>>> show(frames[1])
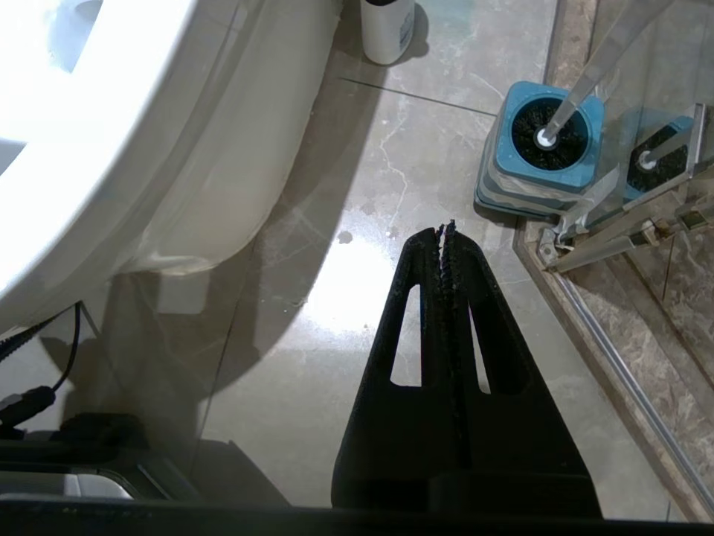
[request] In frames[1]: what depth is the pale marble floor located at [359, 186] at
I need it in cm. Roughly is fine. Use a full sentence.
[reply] The pale marble floor located at [359, 186] is at a depth of 64 centimeters.
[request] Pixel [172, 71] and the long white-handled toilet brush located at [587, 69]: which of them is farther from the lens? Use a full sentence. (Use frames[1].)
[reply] Looking at pixel [172, 71] and the long white-handled toilet brush located at [587, 69], the one further back is the long white-handled toilet brush located at [587, 69].
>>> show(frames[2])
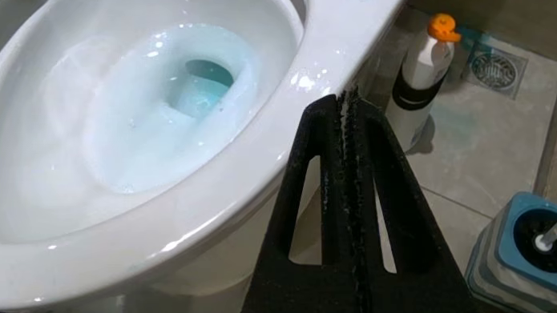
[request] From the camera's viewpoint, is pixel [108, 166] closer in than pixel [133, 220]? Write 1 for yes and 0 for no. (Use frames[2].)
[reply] 0
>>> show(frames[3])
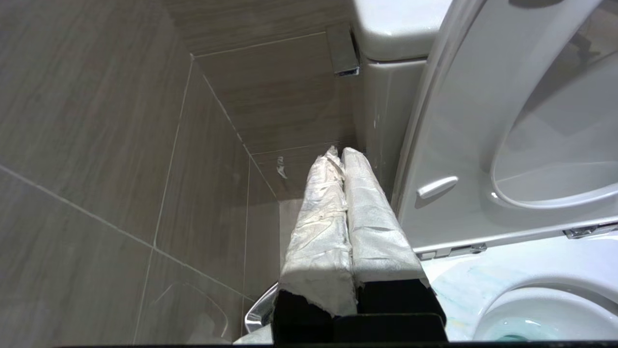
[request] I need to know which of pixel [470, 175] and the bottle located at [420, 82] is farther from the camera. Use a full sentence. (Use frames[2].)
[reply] Of pixel [470, 175] and the bottle located at [420, 82], the more distant from the viewpoint is pixel [470, 175].
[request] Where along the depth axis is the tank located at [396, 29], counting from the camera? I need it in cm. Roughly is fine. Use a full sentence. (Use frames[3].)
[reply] The camera sees the tank located at [396, 29] at a depth of 26 centimeters.
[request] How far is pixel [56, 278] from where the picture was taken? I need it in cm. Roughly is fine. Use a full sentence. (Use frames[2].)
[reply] Measured from the camera, pixel [56, 278] is 32 centimeters away.
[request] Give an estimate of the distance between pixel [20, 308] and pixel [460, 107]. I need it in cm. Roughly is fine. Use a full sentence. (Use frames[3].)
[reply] In the real scene, pixel [20, 308] and pixel [460, 107] are separated by 38 centimeters, point to point.
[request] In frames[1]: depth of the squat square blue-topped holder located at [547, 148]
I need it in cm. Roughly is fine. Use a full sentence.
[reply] The squat square blue-topped holder located at [547, 148] appears at a camera distance of 47 centimeters.
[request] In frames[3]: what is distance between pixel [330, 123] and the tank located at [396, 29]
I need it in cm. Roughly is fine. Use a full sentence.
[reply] Measured point to point, pixel [330, 123] and the tank located at [396, 29] are 48 centimeters apart.
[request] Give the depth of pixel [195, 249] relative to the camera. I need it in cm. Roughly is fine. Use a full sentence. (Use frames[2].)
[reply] The scene depth at pixel [195, 249] is 35 centimeters.
